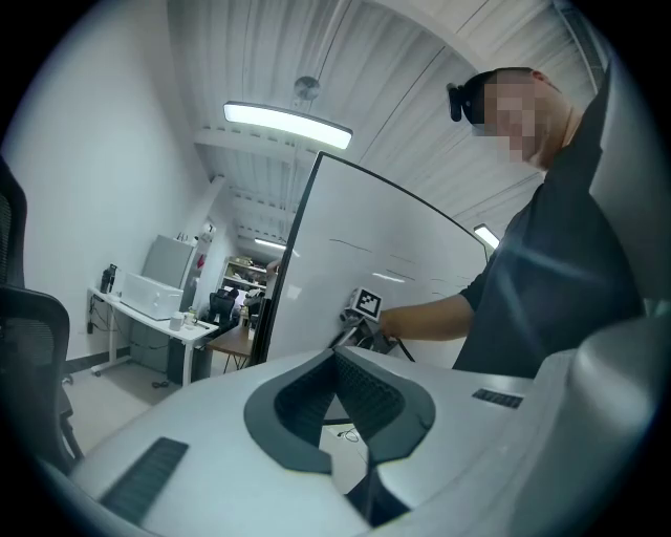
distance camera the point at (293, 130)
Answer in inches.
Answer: Approx. 41.7 in
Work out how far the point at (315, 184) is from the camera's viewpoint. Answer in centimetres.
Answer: Approx. 50.2 cm
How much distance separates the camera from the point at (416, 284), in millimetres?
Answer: Approx. 539 mm
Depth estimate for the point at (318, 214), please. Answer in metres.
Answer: Approx. 0.477 m
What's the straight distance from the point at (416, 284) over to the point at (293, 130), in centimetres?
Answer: Approx. 146.5 cm
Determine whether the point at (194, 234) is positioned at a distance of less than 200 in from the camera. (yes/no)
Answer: Yes
